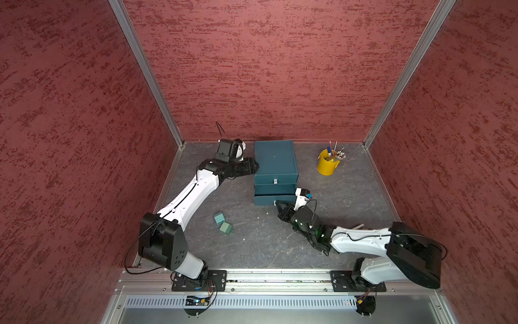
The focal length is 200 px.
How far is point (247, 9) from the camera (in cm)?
73.2
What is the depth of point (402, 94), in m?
0.964
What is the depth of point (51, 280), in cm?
51.6
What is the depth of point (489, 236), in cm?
58.7
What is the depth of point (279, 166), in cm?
83.4
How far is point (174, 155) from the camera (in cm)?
122.0
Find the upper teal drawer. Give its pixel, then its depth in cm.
(264, 179), 82.8 cm
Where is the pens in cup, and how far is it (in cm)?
(336, 155), 94.9 cm
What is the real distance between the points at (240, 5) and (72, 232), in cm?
92.2
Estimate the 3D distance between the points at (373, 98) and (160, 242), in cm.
112.6
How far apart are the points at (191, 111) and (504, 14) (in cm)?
123.1
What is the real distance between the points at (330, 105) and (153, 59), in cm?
89.0
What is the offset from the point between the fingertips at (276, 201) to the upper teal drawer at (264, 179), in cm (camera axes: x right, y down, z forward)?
-5.0, -9.4, 0.2
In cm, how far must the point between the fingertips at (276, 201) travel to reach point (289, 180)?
10.5
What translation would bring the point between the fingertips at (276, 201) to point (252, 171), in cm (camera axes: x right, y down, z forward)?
-9.8, -13.3, -7.4
